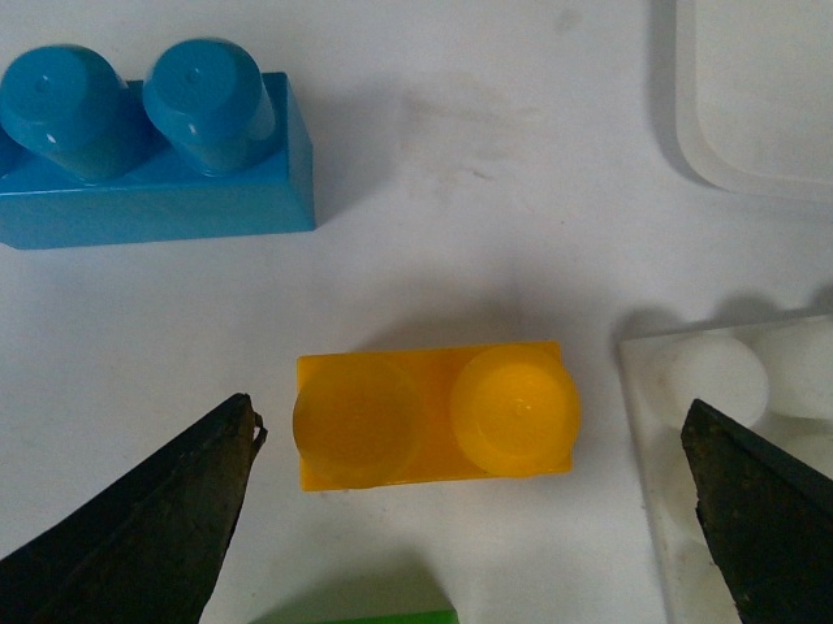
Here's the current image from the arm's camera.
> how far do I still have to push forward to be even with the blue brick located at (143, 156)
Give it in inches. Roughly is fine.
2 inches.
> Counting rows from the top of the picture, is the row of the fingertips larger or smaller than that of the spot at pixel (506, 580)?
Smaller.
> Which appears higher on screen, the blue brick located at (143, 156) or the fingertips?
The blue brick located at (143, 156).
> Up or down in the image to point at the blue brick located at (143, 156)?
Up.
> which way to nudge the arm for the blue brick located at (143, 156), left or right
Left.
